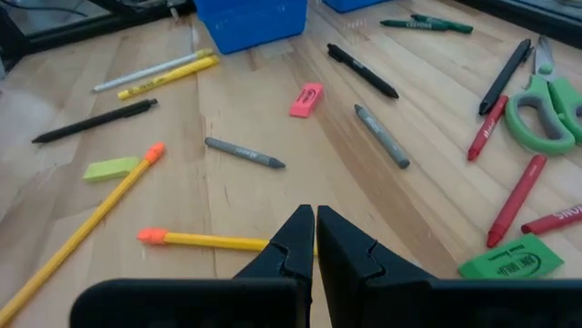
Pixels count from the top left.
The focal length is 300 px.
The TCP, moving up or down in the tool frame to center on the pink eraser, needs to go 2 centimeters up.
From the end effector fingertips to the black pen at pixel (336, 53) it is 30 centimeters.
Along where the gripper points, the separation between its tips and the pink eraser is 22 centimeters.
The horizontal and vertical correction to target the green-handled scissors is 21 centimeters to the right and 3 centimeters up.
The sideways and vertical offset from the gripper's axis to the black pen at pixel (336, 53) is 5 centimeters to the right and 6 centimeters up.
